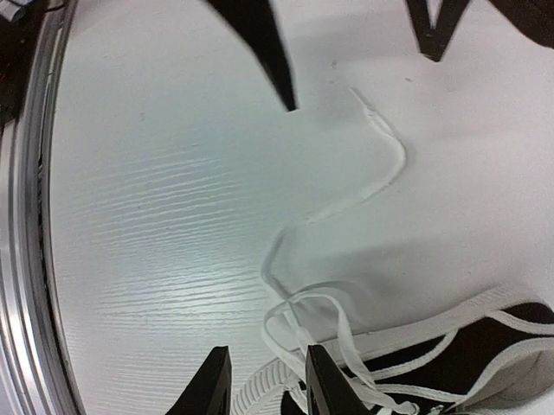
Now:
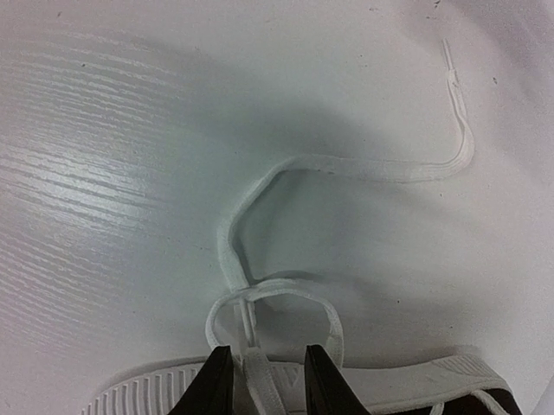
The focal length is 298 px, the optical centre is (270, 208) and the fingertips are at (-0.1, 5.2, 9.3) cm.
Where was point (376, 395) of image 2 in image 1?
[393, 340]
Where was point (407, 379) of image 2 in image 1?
[426, 324]
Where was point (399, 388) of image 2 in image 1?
[415, 331]
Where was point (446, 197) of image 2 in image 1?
[404, 191]
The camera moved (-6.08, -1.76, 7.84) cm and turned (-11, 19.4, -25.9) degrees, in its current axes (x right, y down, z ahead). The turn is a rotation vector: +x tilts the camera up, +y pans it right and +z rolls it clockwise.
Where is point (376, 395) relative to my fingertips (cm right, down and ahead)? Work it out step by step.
In image 1: (393, 340)
Lens distortion: too large to triangulate
Estimated depth ≈ 10.7 cm
Right of the camera ≈ 4.6 cm
Down from the camera ≈ 8.2 cm
Offset = (right, down, depth) − fingertips = (4.6, 8.2, 10.7) − (-0.1, 5.2, 9.3) = (4.7, 3.0, 1.4) cm
Between the fingers? no
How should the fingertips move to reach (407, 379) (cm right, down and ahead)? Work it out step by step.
In image 1: (426, 324)
Lens distortion: noticeable, but triangulation still works here
Without the rotation = (426, 324) rotated by (11, -19.4, 25.9) degrees = (267, 284)
Disparity in x = 267 − 407 = -140 px
Pixels from centre = 267 − 270 = -3 px
Depth = (focal length × move right − pixels from centre × move ahead) / disparity = (298 × (-6.08) − (-3) × 7.84) / (-140) = (-1811.84 − (-23.52)) / (-140) = -1788.32 / (-140) = 12.8 cm
Right of the camera ≈ 7.2 cm
Down from the camera ≈ 9.1 cm
Offset = (right, down, depth) − fingertips = (7.2, 9.1, 12.8) − (-0.1, 5.2, 9.3) = (7.3, 3.9, 3.5) cm
Between the fingers? no
